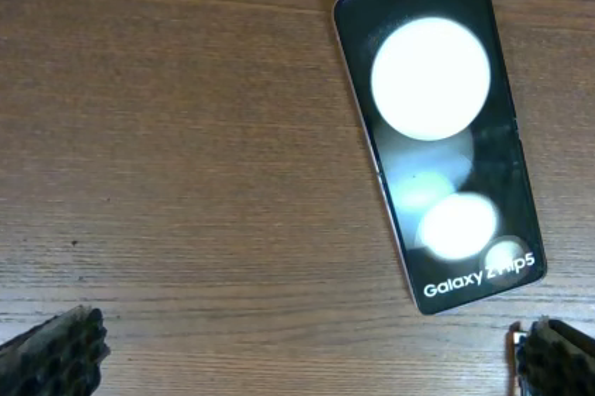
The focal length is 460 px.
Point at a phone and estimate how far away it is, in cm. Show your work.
Pixel: (415, 23)
Endpoints: (372, 156), (515, 116)
Size in pixels = sqrt((515 - 372)^2 + (156 - 116)^2) = 148 px
True size: about 7.1 cm
Depth = focal length * true size / size in pixels = 460 * 7.1 / 148 = 22.1 cm
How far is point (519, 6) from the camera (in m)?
0.215
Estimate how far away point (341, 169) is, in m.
0.228
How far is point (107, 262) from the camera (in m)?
0.232
